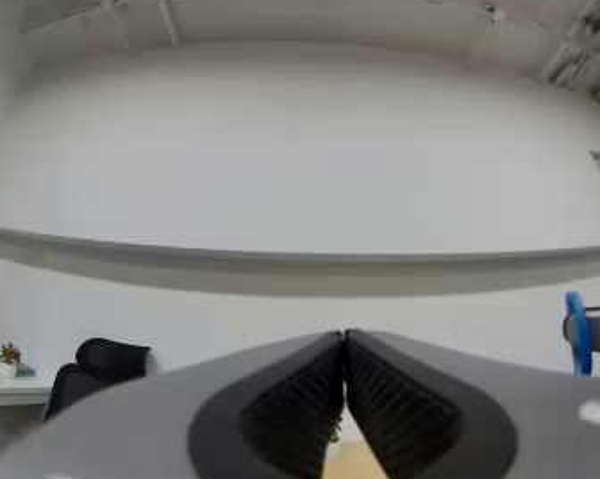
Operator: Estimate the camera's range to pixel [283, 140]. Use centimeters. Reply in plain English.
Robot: Measured from the camera, pixel [283, 140] is 123.7 centimeters away.
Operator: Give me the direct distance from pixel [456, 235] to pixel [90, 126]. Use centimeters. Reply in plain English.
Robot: From pixel [456, 235] to pixel [90, 126] it is 205.8 centimeters.
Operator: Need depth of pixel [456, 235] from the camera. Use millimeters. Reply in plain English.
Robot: Pixel [456, 235] appears at a camera distance of 1038 millimeters.
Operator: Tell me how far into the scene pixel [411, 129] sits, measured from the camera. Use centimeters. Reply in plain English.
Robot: Pixel [411, 129] appears at a camera distance of 125.6 centimeters.
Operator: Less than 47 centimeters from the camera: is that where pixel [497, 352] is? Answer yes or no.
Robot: no
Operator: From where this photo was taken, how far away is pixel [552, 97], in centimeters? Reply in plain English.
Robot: From the viewpoint of this photo, pixel [552, 97] is 141.3 centimeters away.
